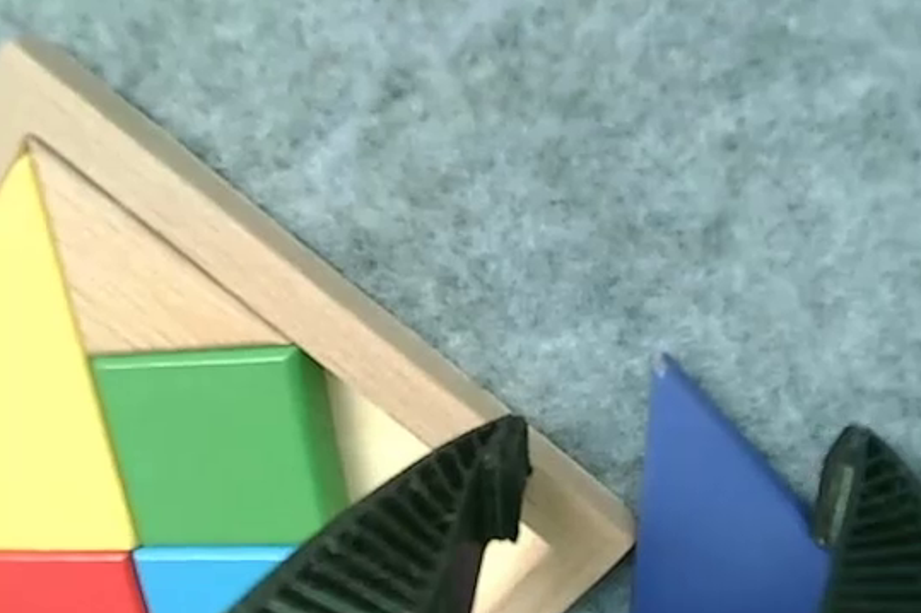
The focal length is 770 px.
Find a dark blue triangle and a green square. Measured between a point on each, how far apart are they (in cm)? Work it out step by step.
Dark blue triangle: pixel (730, 576), depth ≈ 11.7 cm
Green square: pixel (224, 444), depth ≈ 11.9 cm
Offset across the image ≈ 8.0 cm
Depth offset = 11.9 - 11.7 = 0.2 cm
Total distance = √(offset across the image² + depth offset²) = √(8.0² + 0.2²) = 8.0 cm
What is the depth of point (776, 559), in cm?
11.5
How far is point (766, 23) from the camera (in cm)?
9.6
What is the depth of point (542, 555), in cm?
12.2
